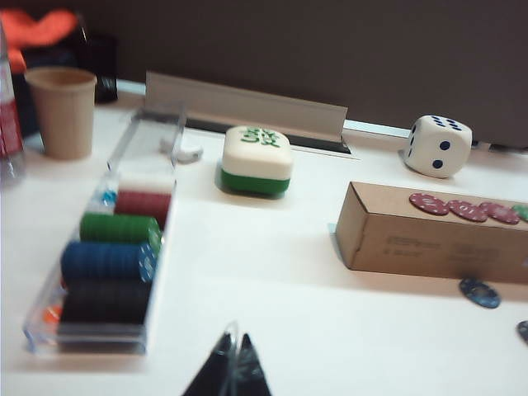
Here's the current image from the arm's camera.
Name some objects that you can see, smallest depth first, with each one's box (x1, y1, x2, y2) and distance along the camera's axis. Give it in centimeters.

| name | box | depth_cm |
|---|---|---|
| blue poker chip | [138, 243, 157, 282] | 29.3 |
| brown cardboard box | [336, 182, 528, 283] | 35.3 |
| blue poker chip | [459, 278, 501, 309] | 37.3 |
| red poker chip | [409, 193, 450, 215] | 37.5 |
| red poker chip | [447, 200, 488, 222] | 37.6 |
| red poker chip | [479, 202, 520, 224] | 38.3 |
| plastic bottle | [0, 21, 25, 186] | 38.5 |
| brown paper cup | [25, 67, 97, 160] | 42.0 |
| clear plastic case | [23, 106, 186, 353] | 51.7 |
| white dice | [403, 116, 472, 178] | 59.8 |

